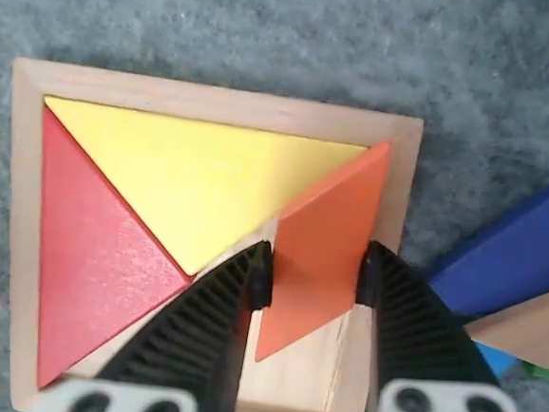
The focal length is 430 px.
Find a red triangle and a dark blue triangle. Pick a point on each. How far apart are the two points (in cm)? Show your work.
Red triangle: at (90, 263), depth ≈ 14.3 cm
Dark blue triangle: at (513, 240), depth ≈ 13.2 cm
Difference in the image plane ≈ 13.4 cm
Depth difference = 14.3 - 13.2 = 1.1 cm
Distance = sqrt(difference in the image plane^2 + depth difference^2) = sqrt(13.4^2 + 1.1^2) = 13.4 cm
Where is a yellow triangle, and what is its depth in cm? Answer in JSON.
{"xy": [190, 173], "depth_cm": 13.5}
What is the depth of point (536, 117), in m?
0.13
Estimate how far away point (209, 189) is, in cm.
13.5
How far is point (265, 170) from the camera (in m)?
0.13
